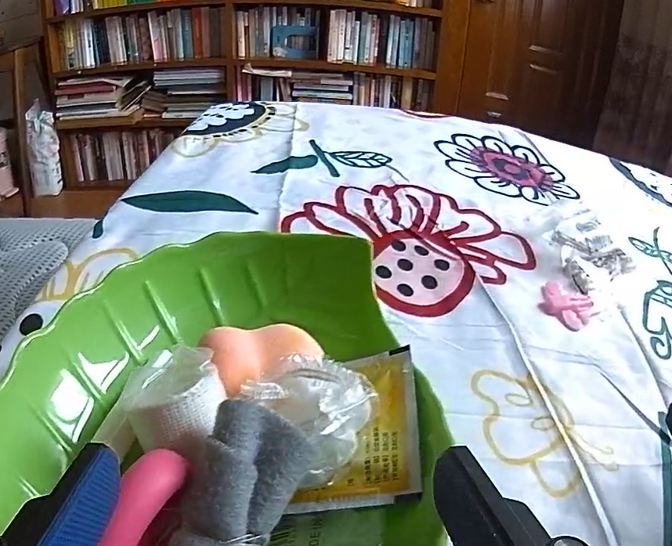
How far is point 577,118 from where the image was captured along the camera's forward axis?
6.462 feet

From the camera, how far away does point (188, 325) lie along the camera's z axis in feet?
0.776

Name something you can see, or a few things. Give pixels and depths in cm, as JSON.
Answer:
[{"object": "grey cloth roll", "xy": [225, 531], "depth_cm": 12.0}, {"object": "green leaf plate", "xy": [85, 352], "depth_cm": 19.3}]

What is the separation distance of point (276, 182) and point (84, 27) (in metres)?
1.857

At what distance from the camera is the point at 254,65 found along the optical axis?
1735 mm

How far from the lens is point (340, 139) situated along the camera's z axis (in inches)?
19.23

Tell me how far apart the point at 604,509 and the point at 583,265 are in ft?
0.617

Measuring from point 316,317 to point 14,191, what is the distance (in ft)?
7.487

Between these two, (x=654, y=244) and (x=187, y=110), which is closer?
(x=654, y=244)

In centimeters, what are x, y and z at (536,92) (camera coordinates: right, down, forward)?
(91.5, -81.5, 193.4)

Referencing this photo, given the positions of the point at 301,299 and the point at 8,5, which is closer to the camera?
the point at 301,299

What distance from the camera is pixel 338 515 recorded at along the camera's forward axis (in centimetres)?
15.4

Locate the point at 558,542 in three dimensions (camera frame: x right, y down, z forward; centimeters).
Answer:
(4.3, 4.8, 7.2)

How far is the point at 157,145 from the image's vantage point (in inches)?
74.92

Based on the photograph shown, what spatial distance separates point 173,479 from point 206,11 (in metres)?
1.921

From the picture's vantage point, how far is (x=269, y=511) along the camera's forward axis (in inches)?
5.16

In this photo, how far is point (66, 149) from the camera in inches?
74.35

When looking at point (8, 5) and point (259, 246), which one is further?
point (8, 5)
